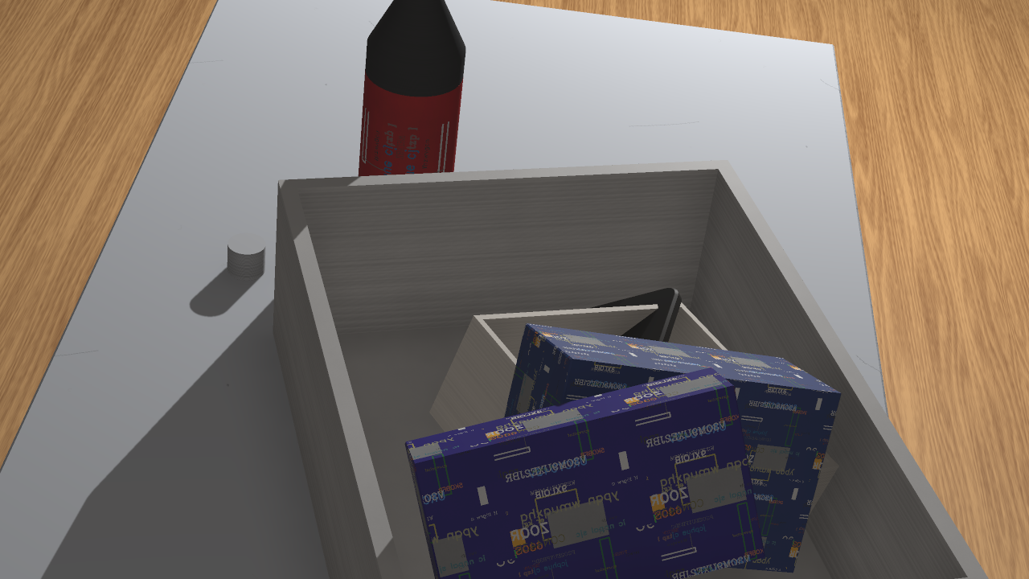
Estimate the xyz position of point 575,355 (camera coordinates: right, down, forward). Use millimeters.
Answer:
(32, 34, 935)

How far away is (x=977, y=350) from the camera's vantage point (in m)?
2.366

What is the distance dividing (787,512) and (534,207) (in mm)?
288

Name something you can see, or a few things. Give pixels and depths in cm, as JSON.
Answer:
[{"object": "box", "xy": [593, 487], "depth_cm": 88.0}]

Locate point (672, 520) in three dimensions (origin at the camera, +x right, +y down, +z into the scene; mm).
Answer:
(77, 113, 890)

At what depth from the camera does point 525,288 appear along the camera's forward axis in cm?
121.8

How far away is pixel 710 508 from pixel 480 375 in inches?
6.99

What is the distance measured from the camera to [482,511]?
2.863ft

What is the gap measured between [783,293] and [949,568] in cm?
23.7

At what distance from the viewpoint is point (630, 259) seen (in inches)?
48.26

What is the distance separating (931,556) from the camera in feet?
3.090

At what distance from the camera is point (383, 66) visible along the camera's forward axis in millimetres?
1220

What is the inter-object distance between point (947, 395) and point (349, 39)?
1.067 meters

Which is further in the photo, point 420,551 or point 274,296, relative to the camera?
point 274,296

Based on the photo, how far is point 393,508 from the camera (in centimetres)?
107.3

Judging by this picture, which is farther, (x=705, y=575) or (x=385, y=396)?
(x=385, y=396)

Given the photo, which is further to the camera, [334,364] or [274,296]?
[274,296]

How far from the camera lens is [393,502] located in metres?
1.077
